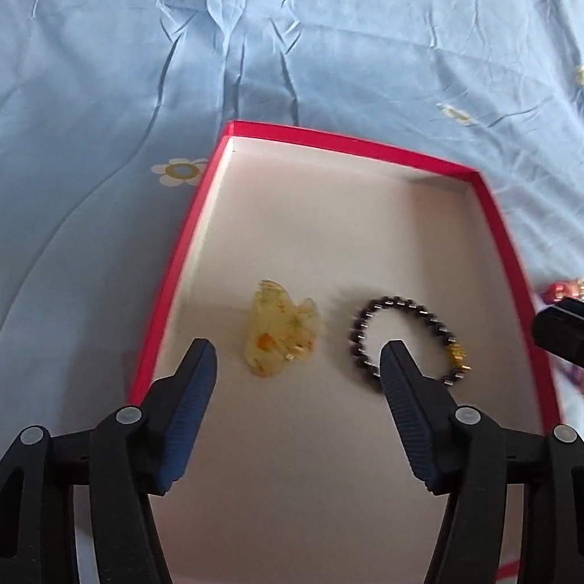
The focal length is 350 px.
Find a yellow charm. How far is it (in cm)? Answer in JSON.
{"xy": [284, 329], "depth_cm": 15.9}
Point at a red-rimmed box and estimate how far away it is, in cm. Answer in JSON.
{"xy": [300, 507], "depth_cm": 12.8}
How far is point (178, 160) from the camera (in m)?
0.256
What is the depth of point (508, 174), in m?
0.305
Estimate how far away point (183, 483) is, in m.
0.126
